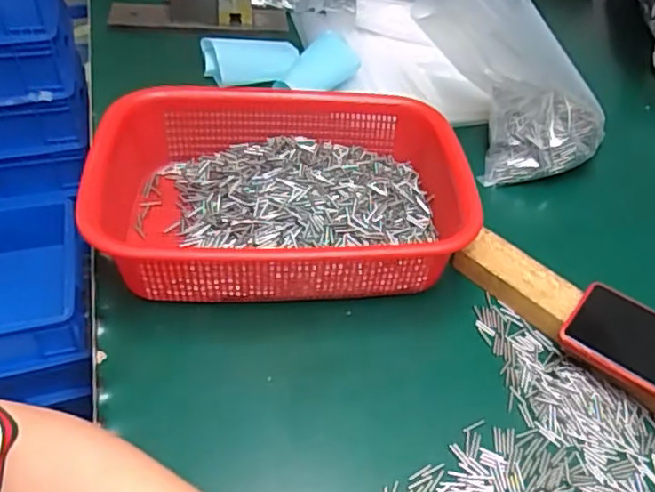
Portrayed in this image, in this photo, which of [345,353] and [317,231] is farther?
[317,231]

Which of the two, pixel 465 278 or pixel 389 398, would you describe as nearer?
pixel 389 398

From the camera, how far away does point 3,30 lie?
38.78 inches

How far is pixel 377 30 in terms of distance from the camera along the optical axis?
0.783 meters

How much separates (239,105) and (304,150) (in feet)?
0.228

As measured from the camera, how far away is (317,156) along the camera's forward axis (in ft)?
1.841

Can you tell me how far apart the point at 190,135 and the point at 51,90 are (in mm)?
613

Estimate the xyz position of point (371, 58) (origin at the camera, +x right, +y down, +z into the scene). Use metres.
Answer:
(0.058, -0.241, 0.793)

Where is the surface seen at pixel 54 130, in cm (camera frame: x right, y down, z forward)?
(-46.7, -19.9, 111.0)

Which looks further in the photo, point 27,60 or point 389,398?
point 27,60

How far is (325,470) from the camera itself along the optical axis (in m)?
0.380

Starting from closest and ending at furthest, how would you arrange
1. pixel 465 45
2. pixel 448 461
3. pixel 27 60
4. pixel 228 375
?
1. pixel 448 461
2. pixel 228 375
3. pixel 465 45
4. pixel 27 60

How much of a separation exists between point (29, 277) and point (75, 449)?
3.335 feet

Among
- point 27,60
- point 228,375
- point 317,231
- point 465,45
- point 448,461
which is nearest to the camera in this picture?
point 448,461

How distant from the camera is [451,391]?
42.6cm

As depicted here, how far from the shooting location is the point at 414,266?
465 mm

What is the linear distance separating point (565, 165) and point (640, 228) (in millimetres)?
167

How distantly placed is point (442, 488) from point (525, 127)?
36.3cm

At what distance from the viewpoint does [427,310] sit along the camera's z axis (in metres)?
0.482

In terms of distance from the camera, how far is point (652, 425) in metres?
0.410

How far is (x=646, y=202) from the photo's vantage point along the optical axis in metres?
0.705

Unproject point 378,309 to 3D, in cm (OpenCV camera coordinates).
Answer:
(4.1, 5.0, 48.0)

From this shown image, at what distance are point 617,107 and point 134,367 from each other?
2.362 ft
